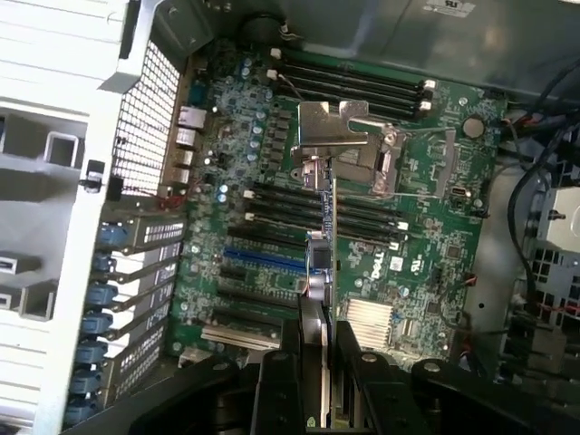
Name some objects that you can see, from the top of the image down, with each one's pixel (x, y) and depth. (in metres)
black cable: [565, 72]; 0.279 m
black cable: [562, 106]; 0.339 m
black cable: [525, 130]; 0.339 m
black cable: [502, 151]; 0.346 m
black cable: [485, 209]; 0.331 m
green motherboard: [405, 256]; 0.348 m
black cable: [456, 327]; 0.345 m
black cable: [474, 362]; 0.345 m

